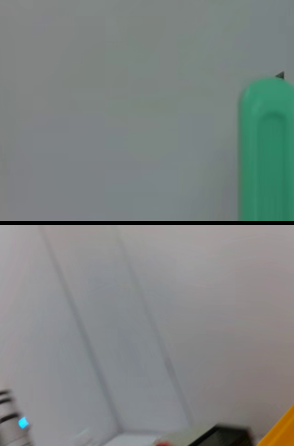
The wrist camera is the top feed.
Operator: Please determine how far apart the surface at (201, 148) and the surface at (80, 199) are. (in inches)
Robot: 2.0
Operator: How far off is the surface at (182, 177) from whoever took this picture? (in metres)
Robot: 0.261
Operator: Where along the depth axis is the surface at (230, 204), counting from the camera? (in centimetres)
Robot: 25.8
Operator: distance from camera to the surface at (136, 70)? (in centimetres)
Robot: 26.7
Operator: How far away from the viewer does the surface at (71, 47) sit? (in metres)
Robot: 0.271
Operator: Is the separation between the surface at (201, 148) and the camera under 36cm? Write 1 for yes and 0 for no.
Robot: 1
